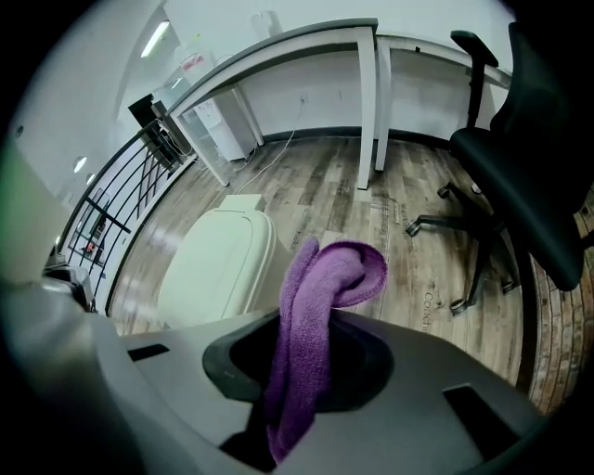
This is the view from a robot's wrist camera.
which farther the spot at (368, 155) vs the spot at (279, 132): The spot at (279, 132)
the spot at (368, 155) / the spot at (229, 247) distance: 683 mm
sensor-to-spot at (325, 257) distance: 100 mm
distant one of the spot at (400, 247), the spot at (257, 324): The spot at (400, 247)
estimated depth of the spot at (408, 282): 453 mm
the spot at (229, 247) distance from viewpoint: 207 mm
the spot at (325, 257)–the spot at (257, 324) distance: 63 mm
